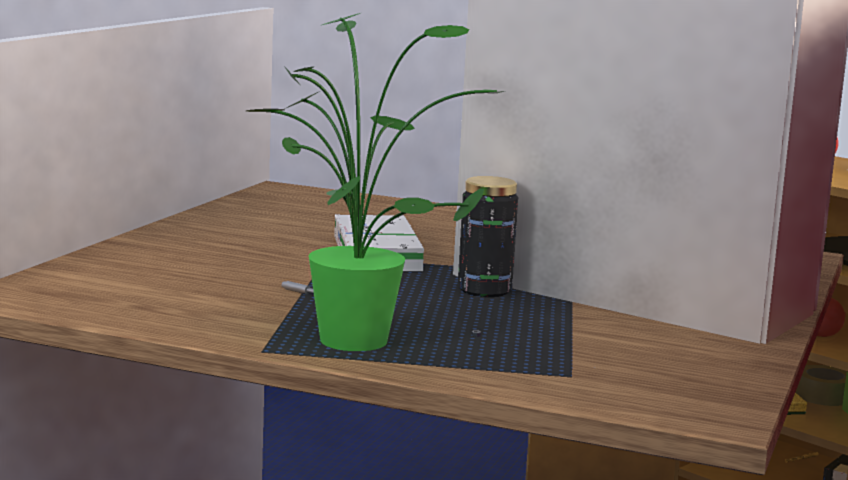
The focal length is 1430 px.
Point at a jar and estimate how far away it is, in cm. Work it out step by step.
Position in the image: (488, 238)
Endpoints: (484, 296), (491, 176)
Apparent size = sqrt((491 - 484)**2 + (296 - 176)**2) = 120 px
Real size ~ 15.8 cm
Depth = focal length * real size / apparent size = 1430 * 15.8 / 120 = 188.3 cm
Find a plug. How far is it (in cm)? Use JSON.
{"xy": [297, 287], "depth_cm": 184.6}
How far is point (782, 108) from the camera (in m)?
1.669
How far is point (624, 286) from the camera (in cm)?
182.7
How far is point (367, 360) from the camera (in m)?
1.600
